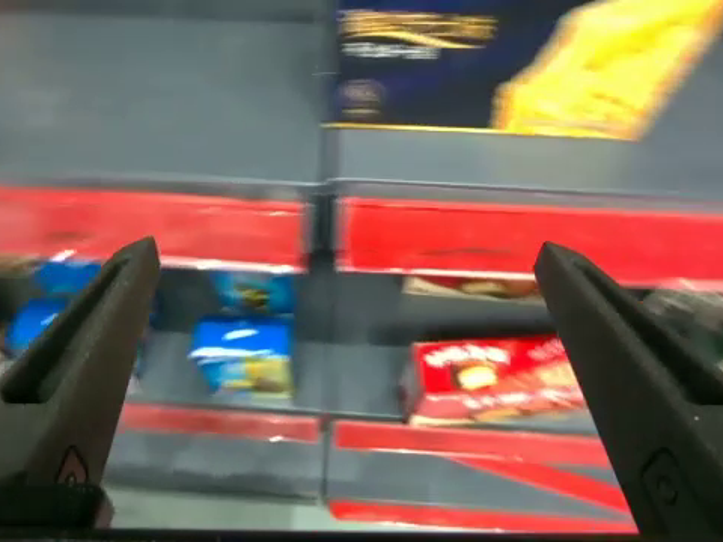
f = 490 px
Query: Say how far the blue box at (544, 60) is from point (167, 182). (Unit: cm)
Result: 16.7 cm
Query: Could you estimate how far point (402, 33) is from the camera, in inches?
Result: 7.7 in
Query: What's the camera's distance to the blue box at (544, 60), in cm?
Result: 20.5 cm
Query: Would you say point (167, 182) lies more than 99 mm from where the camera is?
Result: yes
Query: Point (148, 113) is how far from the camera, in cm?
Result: 23.2 cm
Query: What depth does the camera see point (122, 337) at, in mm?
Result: 95 mm
